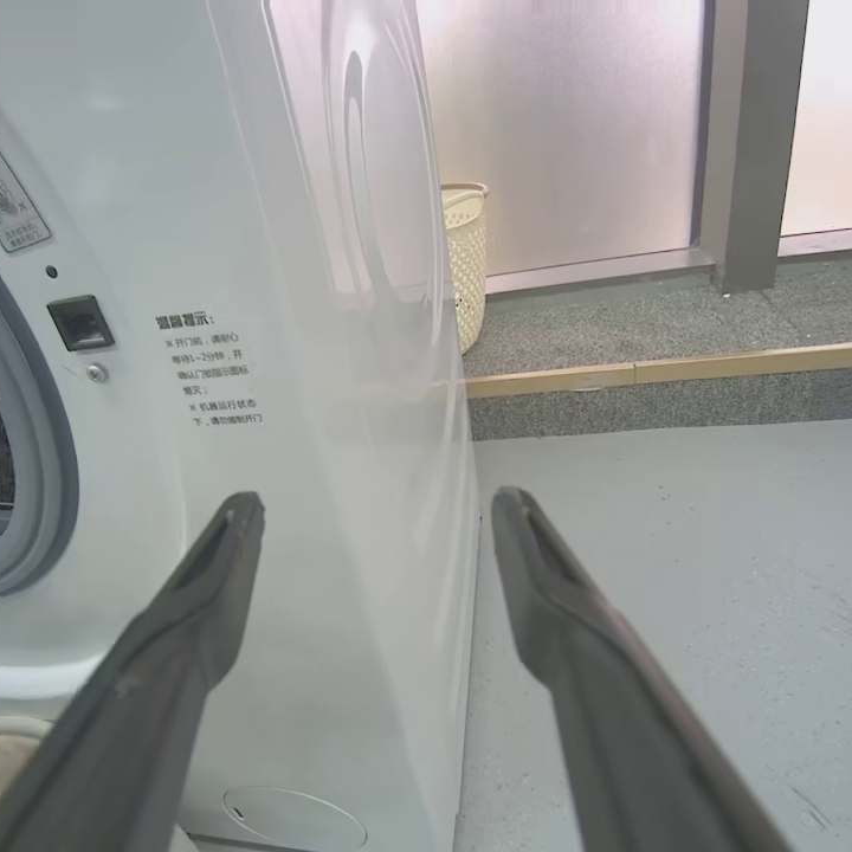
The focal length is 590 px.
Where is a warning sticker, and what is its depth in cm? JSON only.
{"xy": [204, 341], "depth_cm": 21.8}
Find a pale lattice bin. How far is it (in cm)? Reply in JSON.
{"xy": [466, 232], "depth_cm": 88.9}
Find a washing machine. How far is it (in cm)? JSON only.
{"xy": [40, 297], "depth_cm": 24.5}
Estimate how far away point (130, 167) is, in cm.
18.8
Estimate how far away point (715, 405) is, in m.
0.894
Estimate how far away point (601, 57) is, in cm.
101.9
